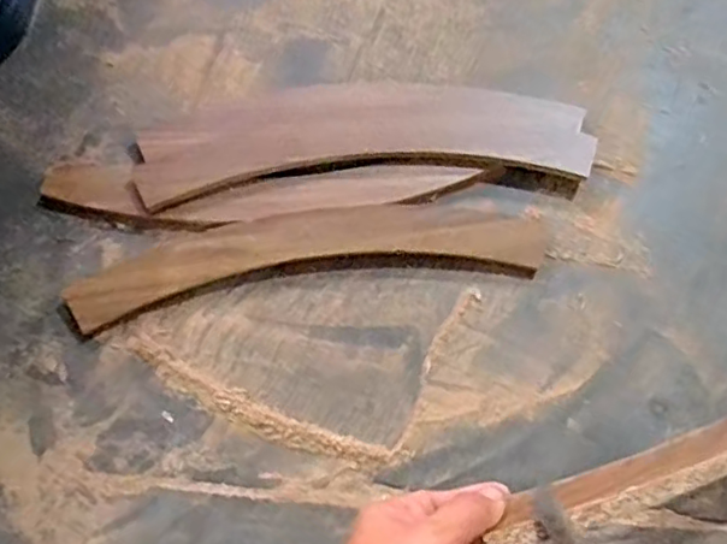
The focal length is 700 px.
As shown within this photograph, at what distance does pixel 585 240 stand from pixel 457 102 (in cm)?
18.8

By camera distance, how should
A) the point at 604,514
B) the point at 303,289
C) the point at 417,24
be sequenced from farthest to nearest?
1. the point at 417,24
2. the point at 303,289
3. the point at 604,514

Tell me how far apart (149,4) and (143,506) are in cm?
53.1

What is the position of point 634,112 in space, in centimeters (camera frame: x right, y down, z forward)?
(28.0, -16.4, 72.2)

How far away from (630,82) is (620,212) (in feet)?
0.488

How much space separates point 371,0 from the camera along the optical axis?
2.526 ft

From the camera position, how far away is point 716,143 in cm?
71.0

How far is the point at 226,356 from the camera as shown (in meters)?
0.638

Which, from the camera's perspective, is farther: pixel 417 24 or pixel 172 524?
pixel 417 24

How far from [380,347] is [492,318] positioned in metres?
0.107

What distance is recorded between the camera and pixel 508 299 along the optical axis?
0.653 meters

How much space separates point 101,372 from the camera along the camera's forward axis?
2.085 feet

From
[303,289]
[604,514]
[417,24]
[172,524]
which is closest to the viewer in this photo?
[604,514]

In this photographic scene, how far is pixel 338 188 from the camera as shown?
67.9cm

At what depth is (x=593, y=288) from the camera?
0.659 m

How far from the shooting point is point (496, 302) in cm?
65.2

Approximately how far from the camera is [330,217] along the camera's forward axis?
0.669 m

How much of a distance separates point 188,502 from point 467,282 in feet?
1.035

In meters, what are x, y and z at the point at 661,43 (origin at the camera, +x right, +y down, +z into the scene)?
(0.317, -0.243, 0.746)

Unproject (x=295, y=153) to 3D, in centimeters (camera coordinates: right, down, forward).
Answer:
(-6.7, -11.7, 69.0)

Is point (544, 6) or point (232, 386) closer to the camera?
point (232, 386)

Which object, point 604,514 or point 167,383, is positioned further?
point 167,383

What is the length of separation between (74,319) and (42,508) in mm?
166
